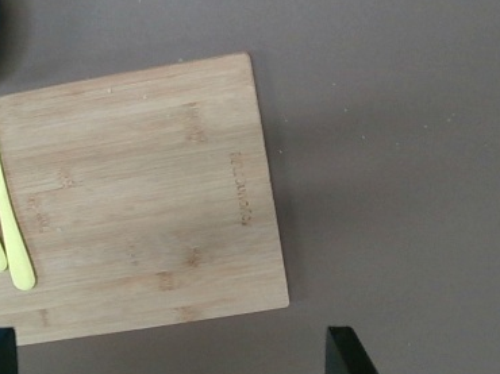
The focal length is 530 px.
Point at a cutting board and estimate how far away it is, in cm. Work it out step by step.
Position in the image: (107, 197)
Endpoints: (75, 83), (116, 331)
Span in the image = sqrt((116 - 75)^2 + (331 - 83)^2) = 251 px
True span ≈ 23.6 cm
Distance from the camera = focal length * true span / span in the image = 530 * 23.6 / 251 = 49.8 cm
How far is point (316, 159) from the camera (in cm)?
47.1
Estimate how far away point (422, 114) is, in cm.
46.0
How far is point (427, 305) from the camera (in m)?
0.49
